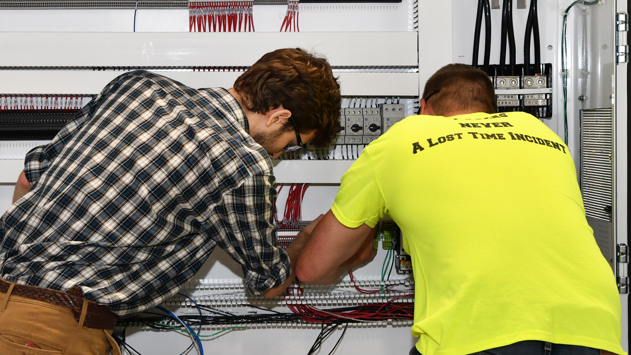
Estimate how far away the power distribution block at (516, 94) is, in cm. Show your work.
Opposite edges: (488, 75), (552, 75)
Real size ≈ 25.5 cm
Apparent size = 552 − 488 = 64 px
Focal length ≈ 520 px
Depth = focal length × real size / apparent size = 520 × 25.5 / 64 = 207.2 cm
